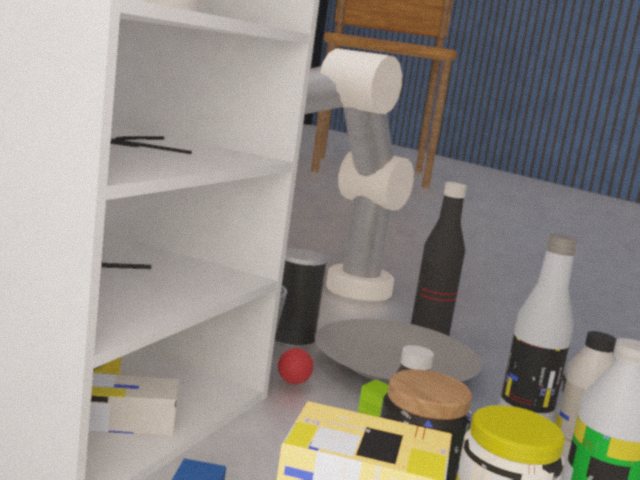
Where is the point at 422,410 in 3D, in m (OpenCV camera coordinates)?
(0.084, 0.140, 0.635)

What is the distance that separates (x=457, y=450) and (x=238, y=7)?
1.611 ft

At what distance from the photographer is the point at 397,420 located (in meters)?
0.645

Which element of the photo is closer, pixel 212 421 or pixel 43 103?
pixel 43 103

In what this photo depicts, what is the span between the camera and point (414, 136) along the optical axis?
12.542 ft

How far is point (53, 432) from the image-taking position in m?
0.598

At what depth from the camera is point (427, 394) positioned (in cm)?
64.7

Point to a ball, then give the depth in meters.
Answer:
(295, 366), 0.901 meters

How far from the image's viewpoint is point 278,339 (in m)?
1.036

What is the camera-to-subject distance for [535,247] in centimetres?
190.7

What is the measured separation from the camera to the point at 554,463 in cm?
57.2

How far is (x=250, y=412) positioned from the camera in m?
0.836

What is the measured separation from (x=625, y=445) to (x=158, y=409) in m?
0.417

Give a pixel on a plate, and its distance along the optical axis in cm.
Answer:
[386, 345], 108.3 cm

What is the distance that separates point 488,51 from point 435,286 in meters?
2.597

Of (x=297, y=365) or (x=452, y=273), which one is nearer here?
(x=297, y=365)

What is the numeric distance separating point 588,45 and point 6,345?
2.970 meters

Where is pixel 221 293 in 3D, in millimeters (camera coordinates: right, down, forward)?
(-98, 53, 770)
